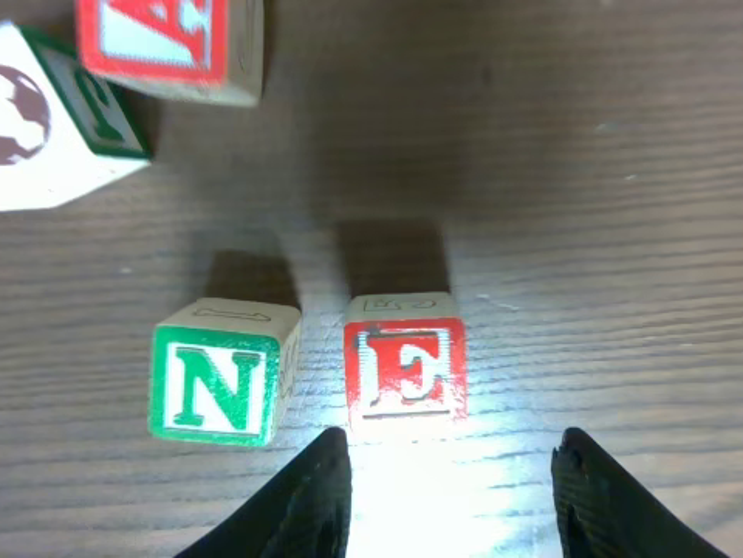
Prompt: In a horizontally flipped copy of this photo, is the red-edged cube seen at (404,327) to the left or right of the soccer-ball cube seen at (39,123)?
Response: Left

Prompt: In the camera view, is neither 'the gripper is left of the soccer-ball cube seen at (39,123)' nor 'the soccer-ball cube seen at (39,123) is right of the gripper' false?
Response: No

